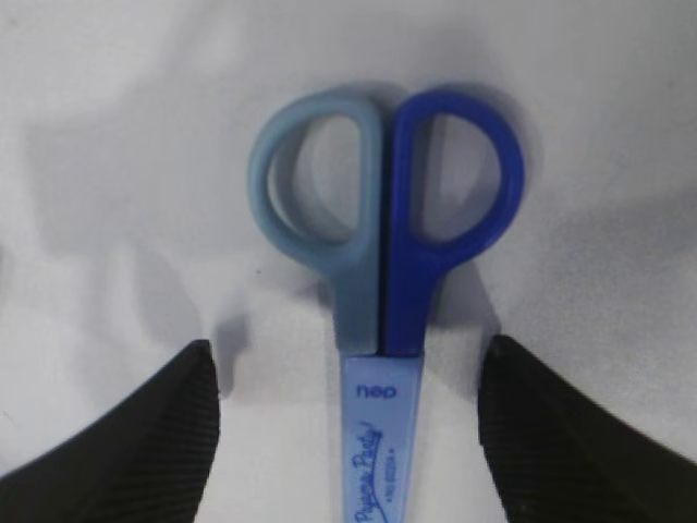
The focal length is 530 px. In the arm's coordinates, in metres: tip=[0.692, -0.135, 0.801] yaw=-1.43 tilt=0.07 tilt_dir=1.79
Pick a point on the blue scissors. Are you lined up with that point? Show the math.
Blue scissors: at (381, 295)
Where the gripper would land: (345, 352)
Offset right in the image ≈ 0.007 m
Offset up in the image ≈ 0.016 m
Image right, in the arm's axes = (cos(yaw), sin(yaw)) = (cos(-1.43), sin(-1.43)) = (0.140, -0.990)
Image up, in the arm's axes = (-sin(yaw), cos(yaw)) = (0.990, 0.140)
Move = offset right · image right + offset up · image up = 0.007 · (0.140, -0.990) + 0.016 · (0.990, 0.140) = (0.017, -0.005) m
New position = tip + move = (0.692, -0.135) + (0.017, -0.005) = (0.709, -0.140) m
Length of the move = √(0.017² + (-0.005)²) = 0.018 m
Lined up (within 0.02 m)? 0.018 < 0.02, so yes
